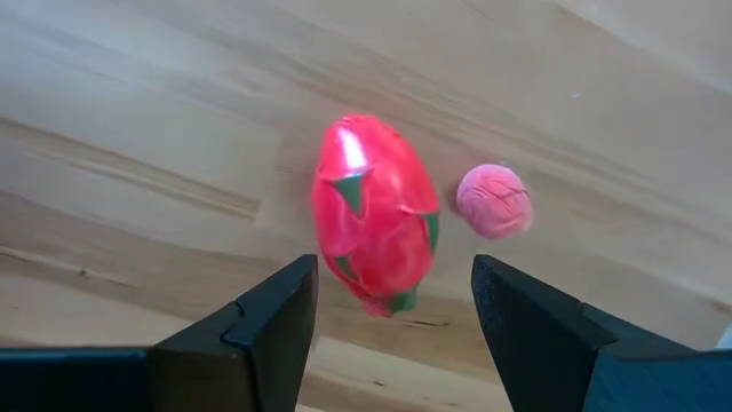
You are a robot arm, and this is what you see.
1. Which way, left or right in the camera view, would the red dragon fruit @ (x=375, y=214) need to slide to close the horizontal gap with the small pink fruit @ (x=493, y=200)?
right
2. If the image were spun half a turn in its own plane, would the small pink fruit @ (x=493, y=200) lie to the right or left of the red dragon fruit @ (x=375, y=214)?
left
